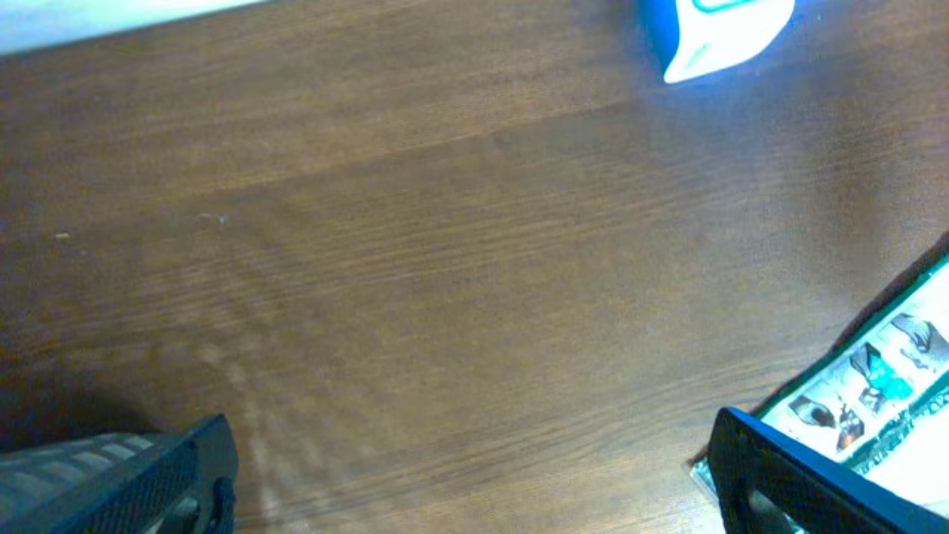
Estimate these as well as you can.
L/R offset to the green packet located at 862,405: Right by 31cm
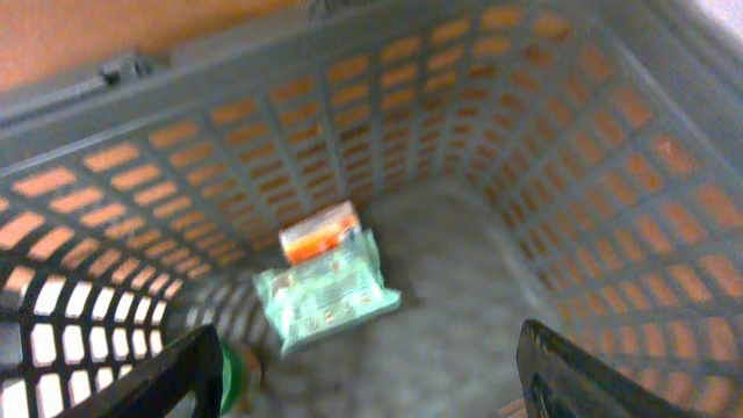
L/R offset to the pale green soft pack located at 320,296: Left by 5cm
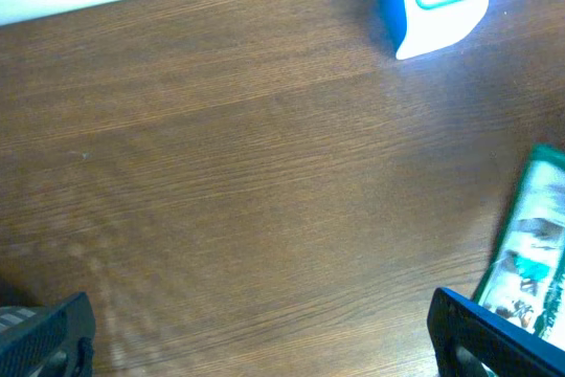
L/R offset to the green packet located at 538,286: Right by 31cm
